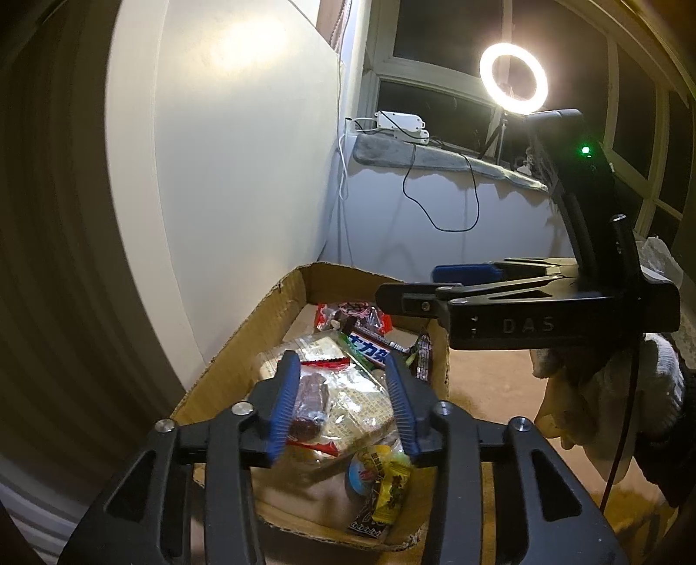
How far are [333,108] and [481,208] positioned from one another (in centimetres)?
48.7

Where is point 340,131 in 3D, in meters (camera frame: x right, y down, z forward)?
(-0.006, -0.414, 0.620)

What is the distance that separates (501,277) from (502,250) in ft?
2.276

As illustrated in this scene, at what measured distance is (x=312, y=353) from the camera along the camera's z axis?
22.1cm

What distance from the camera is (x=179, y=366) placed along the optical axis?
0.531 feet

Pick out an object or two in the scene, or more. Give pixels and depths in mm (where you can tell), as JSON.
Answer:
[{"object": "power strip", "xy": [400, 124], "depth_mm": 603}, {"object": "yellow candy pack", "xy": [392, 491], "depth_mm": 138}, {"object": "dark red bar", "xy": [311, 404], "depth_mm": 148}, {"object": "clear cracker pack", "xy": [357, 404]}, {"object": "white panel", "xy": [244, 152], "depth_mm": 215}, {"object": "ring light", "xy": [513, 78]}]

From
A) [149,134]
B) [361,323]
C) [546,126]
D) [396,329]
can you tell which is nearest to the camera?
[546,126]

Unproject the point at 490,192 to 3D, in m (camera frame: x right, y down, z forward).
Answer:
(0.418, -0.269, 0.638)

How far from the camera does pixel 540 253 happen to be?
70.0cm

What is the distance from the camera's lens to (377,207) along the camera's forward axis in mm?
732

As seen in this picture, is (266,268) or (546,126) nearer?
(546,126)

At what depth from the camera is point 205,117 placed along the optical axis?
0.470 feet

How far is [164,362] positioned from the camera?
148 mm

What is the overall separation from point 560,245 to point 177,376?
1.007 meters

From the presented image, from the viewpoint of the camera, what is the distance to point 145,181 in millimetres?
104

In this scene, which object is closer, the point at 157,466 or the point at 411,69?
the point at 157,466

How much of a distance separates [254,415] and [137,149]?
13.3 centimetres

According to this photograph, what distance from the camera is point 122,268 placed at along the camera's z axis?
0.345 feet
